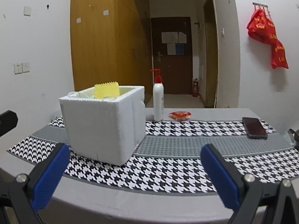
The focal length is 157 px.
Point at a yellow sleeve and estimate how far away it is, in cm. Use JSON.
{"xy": [106, 91], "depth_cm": 43.5}
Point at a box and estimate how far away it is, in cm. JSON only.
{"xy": [103, 127], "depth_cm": 33.2}
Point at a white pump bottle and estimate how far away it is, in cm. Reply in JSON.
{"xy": [158, 99], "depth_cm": 58.1}
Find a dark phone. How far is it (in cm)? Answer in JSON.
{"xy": [254, 127], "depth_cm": 43.5}
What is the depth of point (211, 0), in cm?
188.8
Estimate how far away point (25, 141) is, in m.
0.457
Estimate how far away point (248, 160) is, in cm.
30.1
